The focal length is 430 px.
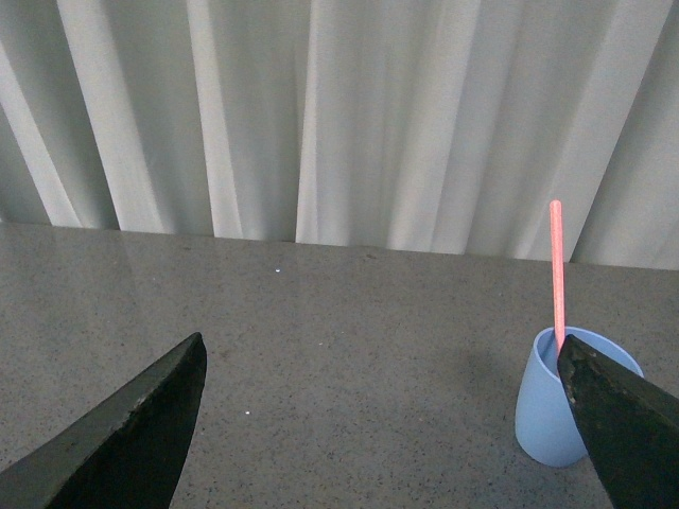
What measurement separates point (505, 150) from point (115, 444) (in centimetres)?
60.9

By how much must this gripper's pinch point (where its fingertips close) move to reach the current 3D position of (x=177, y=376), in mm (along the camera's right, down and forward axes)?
(-41, 1, -19)

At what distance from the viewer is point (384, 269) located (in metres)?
0.622

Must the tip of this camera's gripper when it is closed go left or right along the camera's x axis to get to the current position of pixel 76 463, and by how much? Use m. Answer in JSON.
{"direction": "left", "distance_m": 0.047}

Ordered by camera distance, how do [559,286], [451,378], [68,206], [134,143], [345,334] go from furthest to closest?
[68,206], [134,143], [345,334], [451,378], [559,286]

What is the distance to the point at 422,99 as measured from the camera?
53.9 cm

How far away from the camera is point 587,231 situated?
644 millimetres

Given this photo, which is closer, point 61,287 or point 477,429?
point 477,429

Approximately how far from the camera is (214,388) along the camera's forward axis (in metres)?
0.423

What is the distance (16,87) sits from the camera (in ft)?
1.809

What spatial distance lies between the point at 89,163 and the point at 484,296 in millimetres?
622

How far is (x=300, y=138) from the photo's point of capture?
1.941 feet

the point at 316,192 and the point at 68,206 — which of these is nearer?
the point at 316,192

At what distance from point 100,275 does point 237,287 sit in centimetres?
19.9

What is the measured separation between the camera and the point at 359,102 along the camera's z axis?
559 mm

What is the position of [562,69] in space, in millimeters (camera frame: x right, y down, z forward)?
(276, -236, 518)

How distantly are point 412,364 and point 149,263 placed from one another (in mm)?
405

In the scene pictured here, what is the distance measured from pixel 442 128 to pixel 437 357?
0.285 metres

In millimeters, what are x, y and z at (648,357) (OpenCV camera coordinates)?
(349, 110, 472)

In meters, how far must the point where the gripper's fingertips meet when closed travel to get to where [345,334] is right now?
0.400

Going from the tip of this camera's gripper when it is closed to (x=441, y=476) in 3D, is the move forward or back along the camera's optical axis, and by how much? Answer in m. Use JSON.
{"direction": "forward", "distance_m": 0.248}

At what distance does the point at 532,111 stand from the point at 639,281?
0.963 ft

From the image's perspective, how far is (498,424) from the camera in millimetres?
394

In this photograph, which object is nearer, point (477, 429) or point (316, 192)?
point (477, 429)

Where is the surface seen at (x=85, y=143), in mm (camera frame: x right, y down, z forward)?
(-383, -177, 634)

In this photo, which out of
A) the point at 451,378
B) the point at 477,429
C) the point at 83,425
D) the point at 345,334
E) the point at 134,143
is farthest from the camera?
the point at 134,143

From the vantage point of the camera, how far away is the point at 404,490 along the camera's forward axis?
33.8 cm
